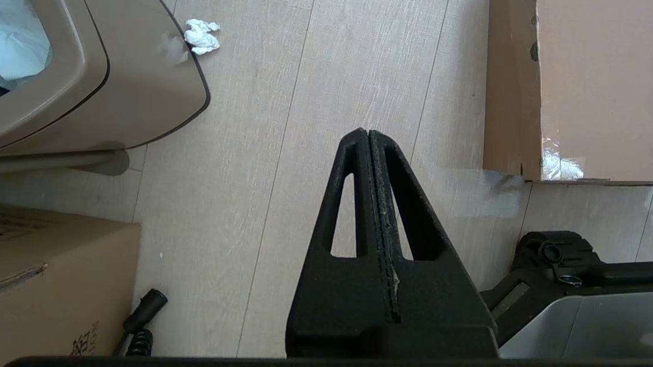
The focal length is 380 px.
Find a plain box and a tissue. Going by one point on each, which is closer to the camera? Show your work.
Plain box: at (46, 262), depth ≈ 46.3 cm
Tissue: at (199, 37), depth ≈ 62.8 cm
Comparison: 46.3 < 62.8
Answer: plain box
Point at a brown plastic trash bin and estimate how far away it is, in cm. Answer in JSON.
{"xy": [117, 91], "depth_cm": 38.5}
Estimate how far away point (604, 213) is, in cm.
66.7
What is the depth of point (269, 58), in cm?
65.4
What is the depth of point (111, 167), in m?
0.664
